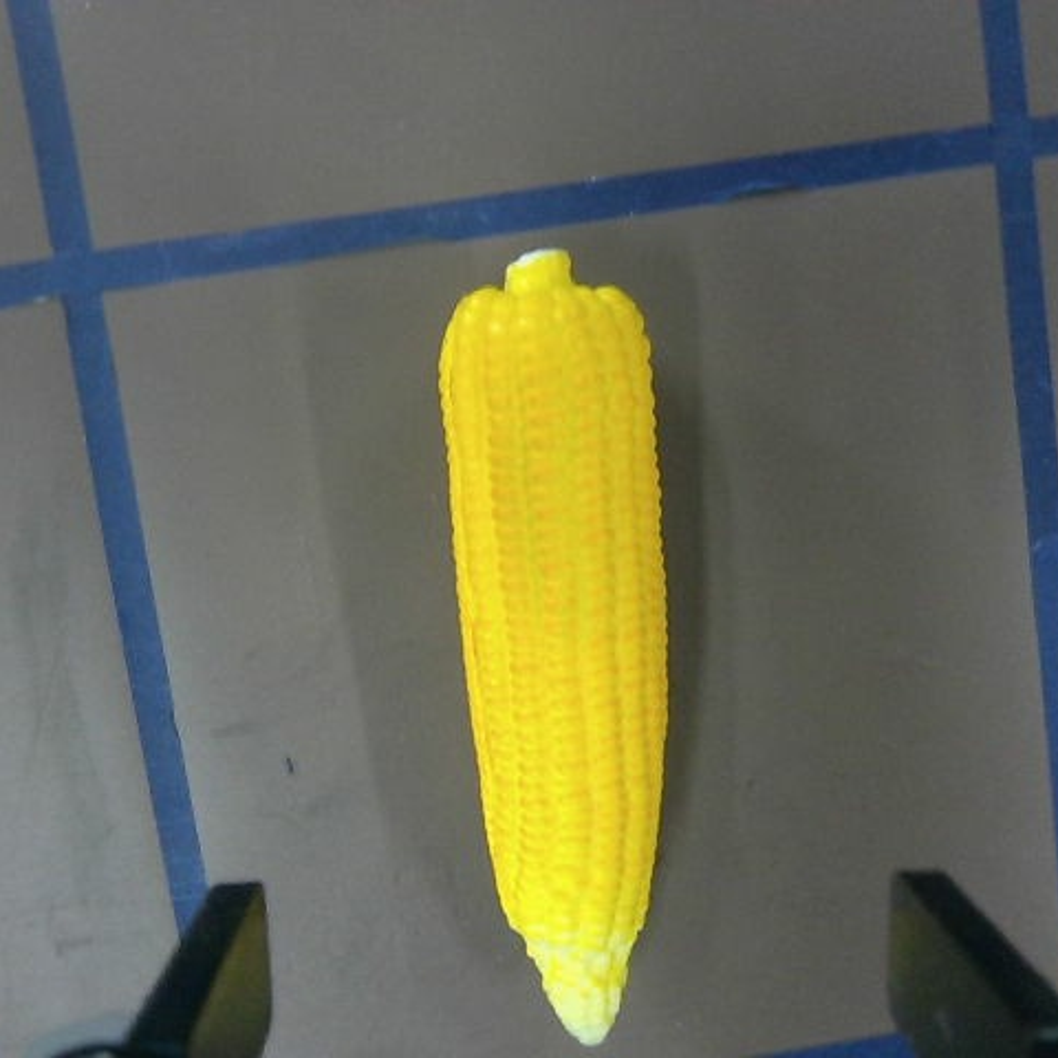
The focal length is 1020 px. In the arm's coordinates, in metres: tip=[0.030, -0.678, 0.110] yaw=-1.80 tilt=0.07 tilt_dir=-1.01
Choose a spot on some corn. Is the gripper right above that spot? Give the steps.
Corn: pixel (558, 640)
Where the gripper would land: (537, 777)
Gap right in the image ≈ 0.005 m
Gap up in the image ≈ 0.031 m
Image right, in the arm's axes = (cos(yaw), sin(yaw)) = (cos(-1.80), sin(-1.80)) = (-0.227, -0.974)
Image up, in the arm's axes = (-sin(yaw), cos(yaw)) = (0.974, -0.227)
Move = gap right * image right + gap up * image up = 0.005 * (-0.227, -0.974) + 0.031 * (0.974, -0.227) = (0.029, -0.012) m
New position = tip + move = (0.030, -0.678) + (0.029, -0.012) = (0.059, -0.690) m
Length of the move = sqrt(0.029^2 + (-0.012)^2) = 0.031 m
Lined up (within 0.02 m)? 0.031 >= 0.02, so no
